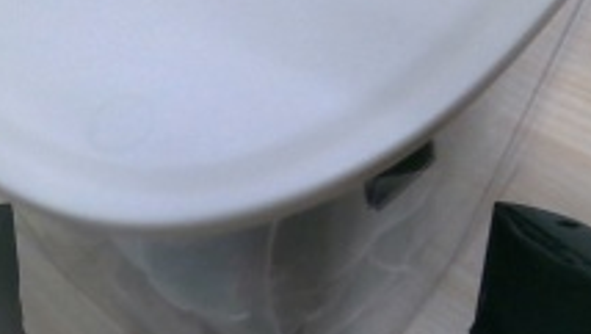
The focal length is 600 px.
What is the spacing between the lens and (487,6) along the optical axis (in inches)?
3.05

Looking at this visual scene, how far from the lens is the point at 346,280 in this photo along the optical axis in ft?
0.36

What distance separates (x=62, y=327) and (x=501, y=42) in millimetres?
149

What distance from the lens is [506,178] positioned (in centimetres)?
20.6

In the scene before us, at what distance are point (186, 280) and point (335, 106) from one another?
4.8 cm

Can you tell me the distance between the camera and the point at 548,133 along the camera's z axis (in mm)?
218

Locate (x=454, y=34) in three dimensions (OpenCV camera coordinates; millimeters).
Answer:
(18, -15, 75)

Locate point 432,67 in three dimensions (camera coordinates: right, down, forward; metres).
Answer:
(0.015, -0.011, 0.072)

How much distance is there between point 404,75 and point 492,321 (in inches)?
1.86

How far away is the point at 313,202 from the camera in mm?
67

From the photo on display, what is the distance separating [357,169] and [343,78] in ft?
0.04

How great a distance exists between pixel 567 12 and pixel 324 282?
0.654 feet

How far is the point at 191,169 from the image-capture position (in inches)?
2.64

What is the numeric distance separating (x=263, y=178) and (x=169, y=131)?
1.4 centimetres

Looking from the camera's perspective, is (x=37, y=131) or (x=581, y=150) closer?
(x=37, y=131)

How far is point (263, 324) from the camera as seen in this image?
11.0 centimetres

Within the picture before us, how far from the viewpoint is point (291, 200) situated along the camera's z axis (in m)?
0.07

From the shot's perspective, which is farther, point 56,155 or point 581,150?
point 581,150

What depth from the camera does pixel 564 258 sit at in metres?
0.09

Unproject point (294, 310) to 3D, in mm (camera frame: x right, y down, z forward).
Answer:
(-1, 25, 107)
